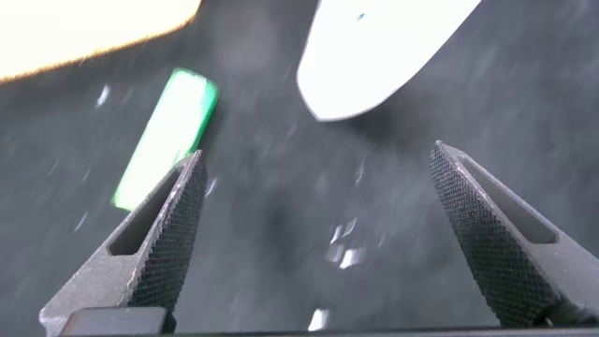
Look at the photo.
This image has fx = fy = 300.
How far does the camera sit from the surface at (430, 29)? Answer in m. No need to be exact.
0.10
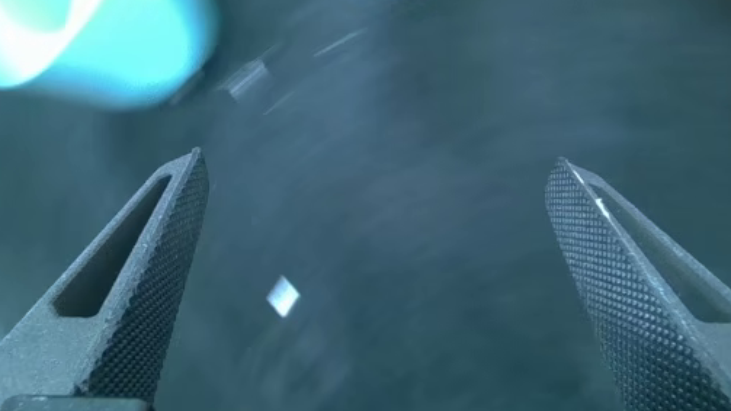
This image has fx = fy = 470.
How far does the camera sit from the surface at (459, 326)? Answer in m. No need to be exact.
0.24
